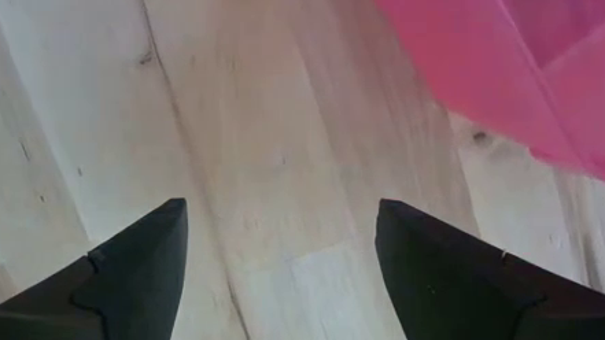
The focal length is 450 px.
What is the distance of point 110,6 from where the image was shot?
134 mm

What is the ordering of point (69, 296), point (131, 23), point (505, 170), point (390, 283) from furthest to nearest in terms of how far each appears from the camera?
point (505, 170) → point (131, 23) → point (390, 283) → point (69, 296)

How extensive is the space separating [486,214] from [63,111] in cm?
15.4

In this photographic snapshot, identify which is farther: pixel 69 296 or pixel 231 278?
pixel 231 278

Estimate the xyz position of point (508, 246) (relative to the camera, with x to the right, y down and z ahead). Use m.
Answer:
(0.077, 0.028, 0.178)

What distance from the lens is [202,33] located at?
14.1cm

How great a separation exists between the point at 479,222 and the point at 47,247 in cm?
15.5

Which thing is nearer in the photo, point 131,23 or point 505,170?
point 131,23

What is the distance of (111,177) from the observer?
0.144 metres

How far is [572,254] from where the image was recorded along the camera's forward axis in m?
0.184

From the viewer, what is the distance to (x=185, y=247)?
99 millimetres

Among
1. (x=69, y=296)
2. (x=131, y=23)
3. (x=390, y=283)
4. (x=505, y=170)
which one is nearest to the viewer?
(x=69, y=296)

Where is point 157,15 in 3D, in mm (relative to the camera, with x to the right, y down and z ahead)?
(-47, -50, 137)

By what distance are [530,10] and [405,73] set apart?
0.161 ft

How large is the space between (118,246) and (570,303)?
0.069 metres

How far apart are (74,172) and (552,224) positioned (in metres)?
0.175

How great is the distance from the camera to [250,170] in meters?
0.153

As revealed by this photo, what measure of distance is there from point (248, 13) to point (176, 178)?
60 mm

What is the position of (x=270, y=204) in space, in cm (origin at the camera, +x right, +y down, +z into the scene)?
(-1.1, 1.2, 15.7)

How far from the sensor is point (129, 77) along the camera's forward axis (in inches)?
5.47

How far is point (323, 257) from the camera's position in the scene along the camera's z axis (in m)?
0.164

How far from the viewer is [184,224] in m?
0.097
